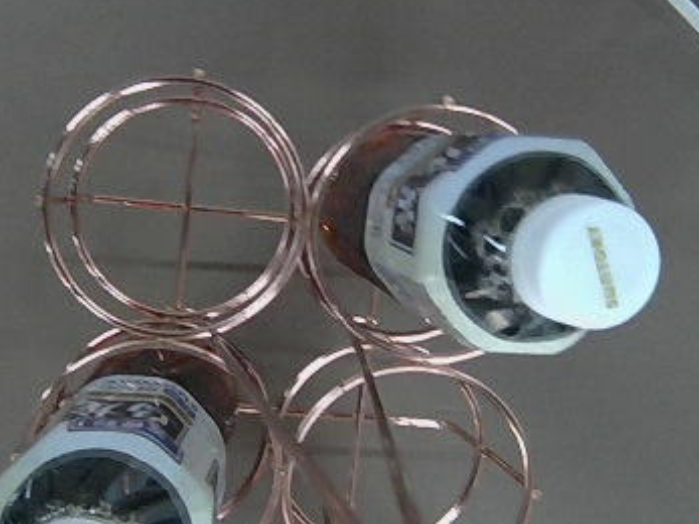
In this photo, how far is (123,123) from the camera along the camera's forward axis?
41.5cm

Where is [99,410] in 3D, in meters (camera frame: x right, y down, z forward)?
(-0.075, 0.044, 0.276)

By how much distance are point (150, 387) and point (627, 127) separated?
24.9 cm

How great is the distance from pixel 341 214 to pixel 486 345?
0.361ft

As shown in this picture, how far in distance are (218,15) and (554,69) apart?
0.152 metres

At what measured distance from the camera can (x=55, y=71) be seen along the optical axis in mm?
411

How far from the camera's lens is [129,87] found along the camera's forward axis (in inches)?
16.29

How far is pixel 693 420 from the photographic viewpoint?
43.8cm

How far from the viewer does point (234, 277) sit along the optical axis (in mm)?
420

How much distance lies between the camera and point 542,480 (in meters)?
0.435

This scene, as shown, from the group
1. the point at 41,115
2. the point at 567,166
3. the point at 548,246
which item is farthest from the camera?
the point at 41,115

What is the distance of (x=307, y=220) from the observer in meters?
0.407

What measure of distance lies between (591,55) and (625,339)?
0.129 meters

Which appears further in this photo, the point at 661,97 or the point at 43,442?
the point at 661,97

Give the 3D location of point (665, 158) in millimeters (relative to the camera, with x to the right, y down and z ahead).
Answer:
(141, -46, 432)

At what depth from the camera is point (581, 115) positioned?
0.429 meters

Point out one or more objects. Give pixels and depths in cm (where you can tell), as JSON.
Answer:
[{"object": "tea bottle", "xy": [109, 510]}, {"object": "basket", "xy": [190, 210], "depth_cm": 41.7}]

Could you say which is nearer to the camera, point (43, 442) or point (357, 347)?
point (43, 442)
